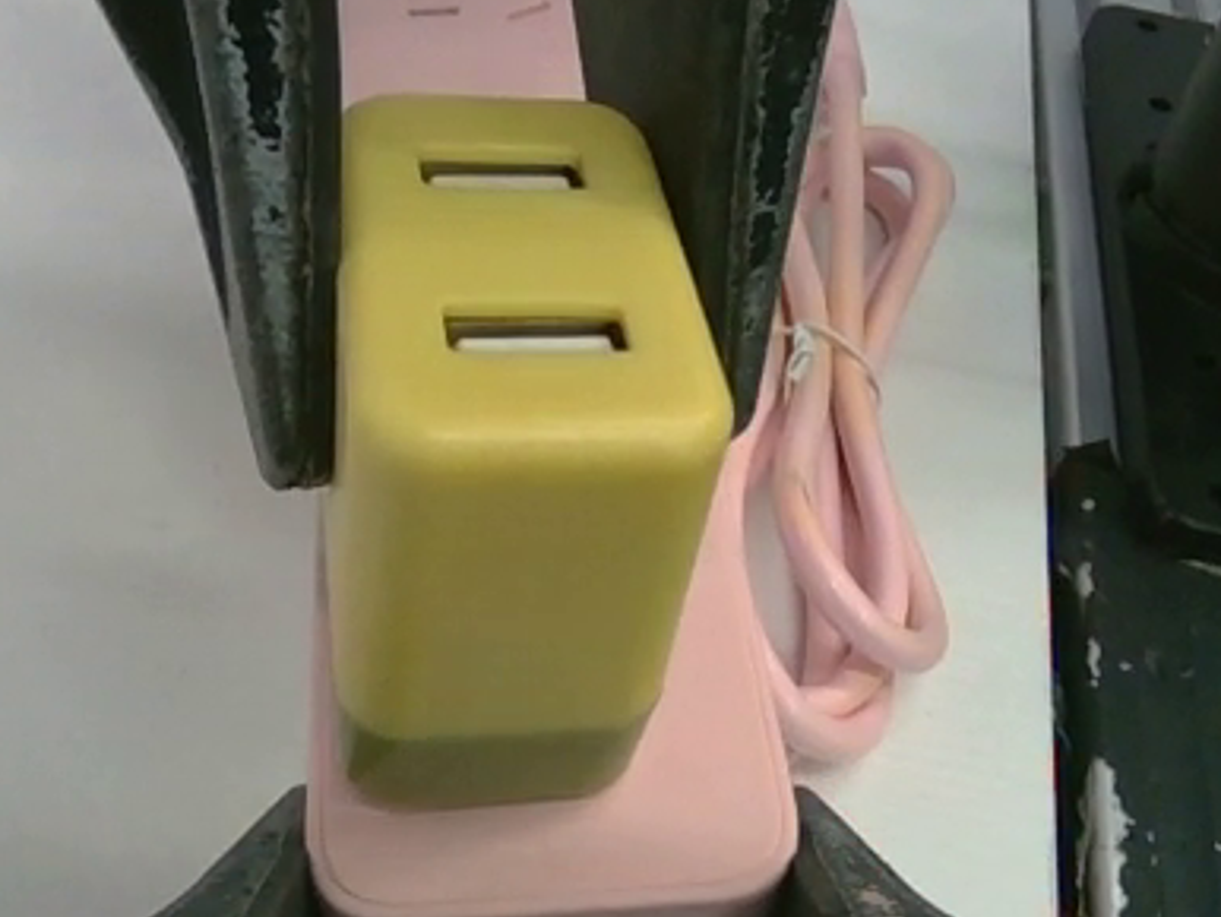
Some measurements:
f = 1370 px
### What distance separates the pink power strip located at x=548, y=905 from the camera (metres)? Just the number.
0.115

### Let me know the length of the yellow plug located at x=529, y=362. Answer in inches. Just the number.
2.2

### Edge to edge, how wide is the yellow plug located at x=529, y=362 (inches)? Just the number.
1.0

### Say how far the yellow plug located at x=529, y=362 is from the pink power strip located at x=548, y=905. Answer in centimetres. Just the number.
4.9

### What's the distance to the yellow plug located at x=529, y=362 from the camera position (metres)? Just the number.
0.088

